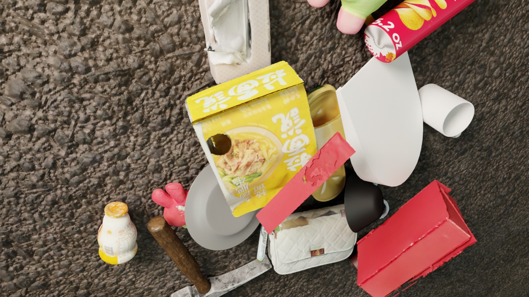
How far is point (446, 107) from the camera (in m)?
0.719
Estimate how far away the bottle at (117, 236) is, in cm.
63.7
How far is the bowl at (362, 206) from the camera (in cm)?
77.4
